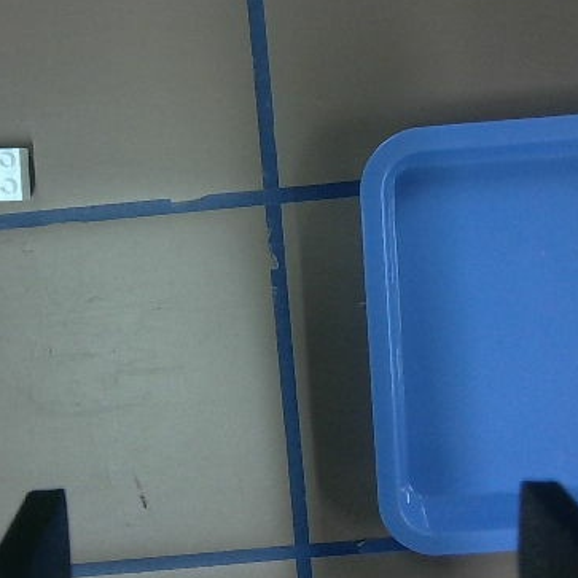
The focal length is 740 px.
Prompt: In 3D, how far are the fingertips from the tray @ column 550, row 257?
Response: 359 mm

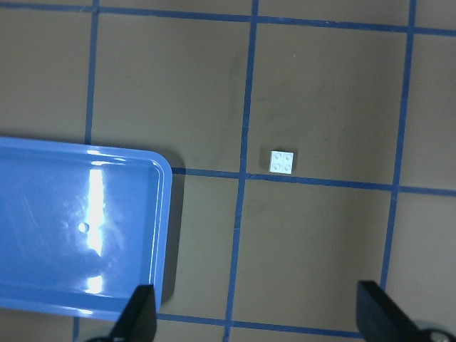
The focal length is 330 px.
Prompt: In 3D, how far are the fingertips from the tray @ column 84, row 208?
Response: 436 mm

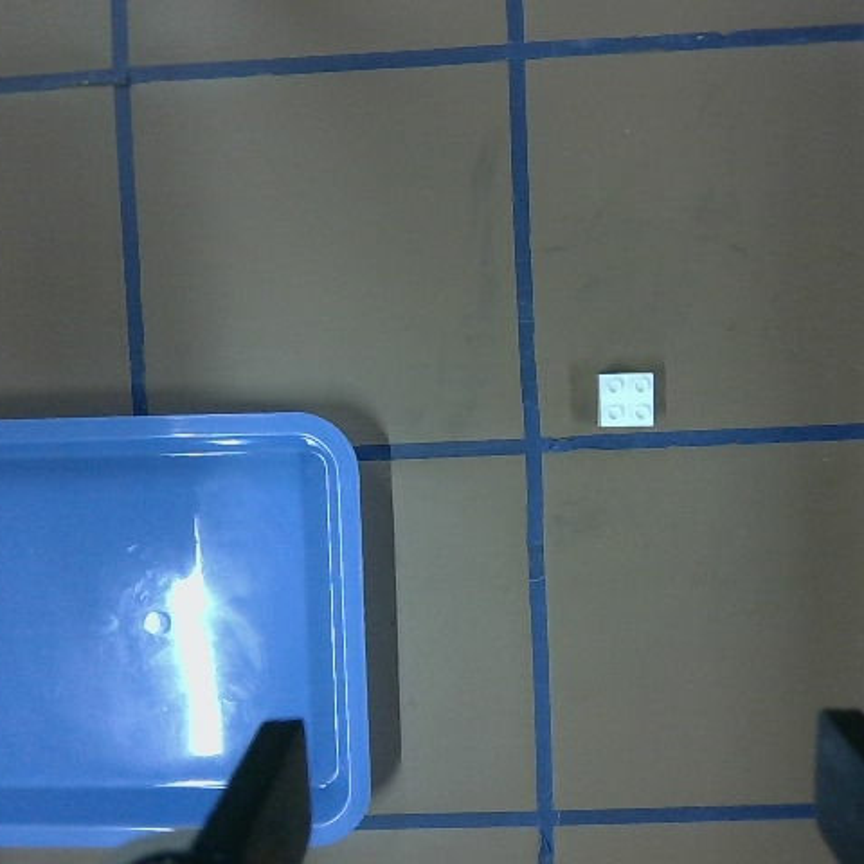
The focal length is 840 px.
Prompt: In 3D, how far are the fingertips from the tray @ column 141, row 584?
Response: 442 mm

